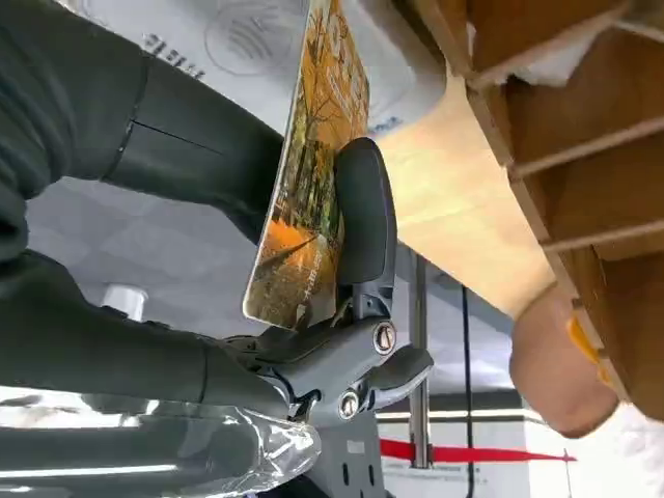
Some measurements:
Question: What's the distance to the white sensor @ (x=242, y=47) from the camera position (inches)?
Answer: 6.6 inches

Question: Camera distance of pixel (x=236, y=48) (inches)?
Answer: 6.6 inches

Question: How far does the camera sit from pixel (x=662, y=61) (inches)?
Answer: 4.0 inches

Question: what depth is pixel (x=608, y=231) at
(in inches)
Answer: 4.7 inches

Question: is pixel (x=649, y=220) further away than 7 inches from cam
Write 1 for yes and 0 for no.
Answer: 0

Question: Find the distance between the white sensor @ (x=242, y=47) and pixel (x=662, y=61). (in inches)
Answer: 5.2 inches

